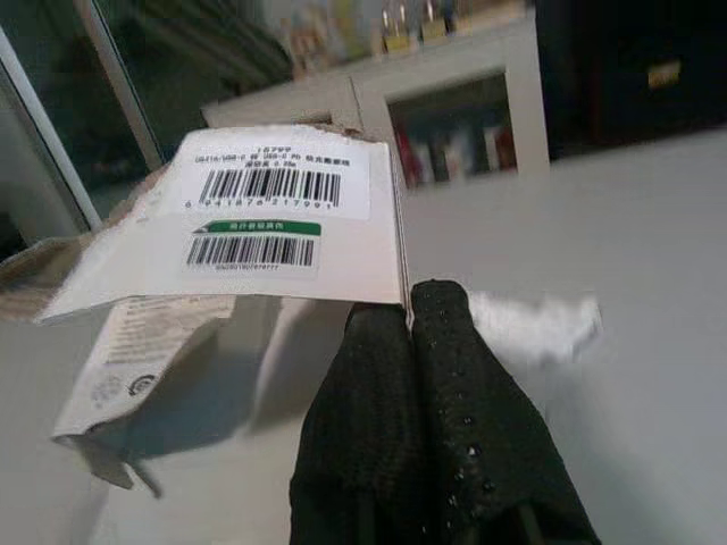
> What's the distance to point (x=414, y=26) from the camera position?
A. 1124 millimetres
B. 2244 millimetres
A
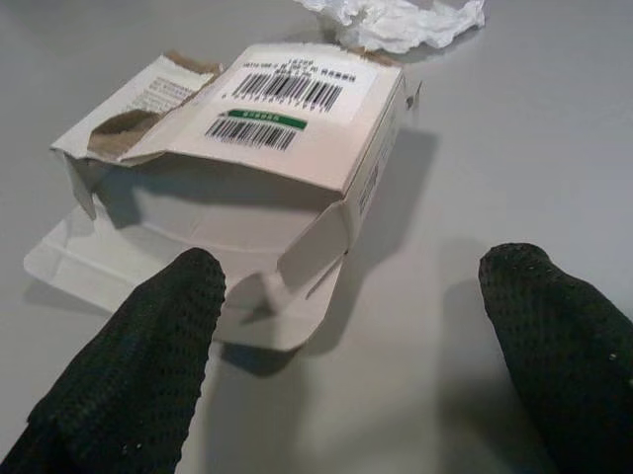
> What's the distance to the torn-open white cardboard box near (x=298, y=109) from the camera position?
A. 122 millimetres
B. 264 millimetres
A
